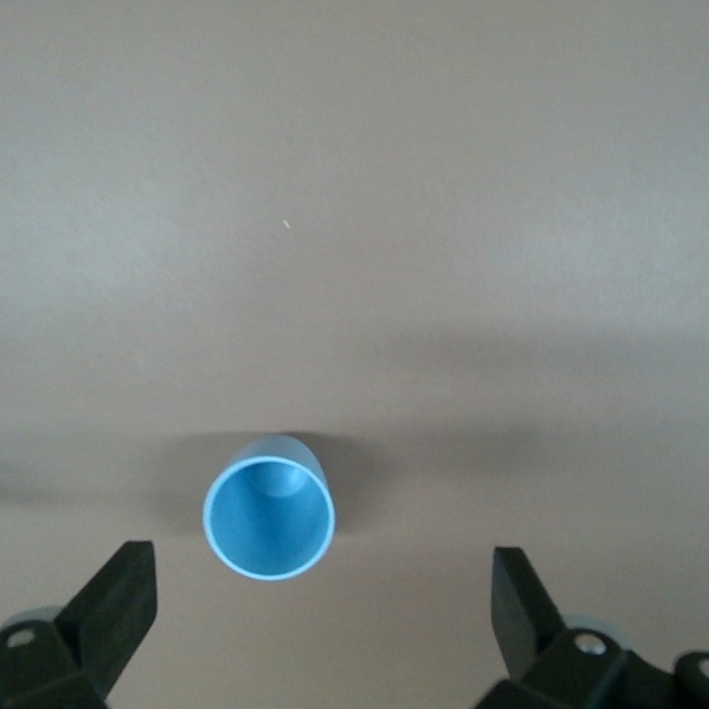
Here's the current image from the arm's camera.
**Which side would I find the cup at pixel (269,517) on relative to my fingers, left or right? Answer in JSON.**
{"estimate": "left"}

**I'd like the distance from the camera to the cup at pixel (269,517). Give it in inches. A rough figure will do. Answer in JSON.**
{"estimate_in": 17}

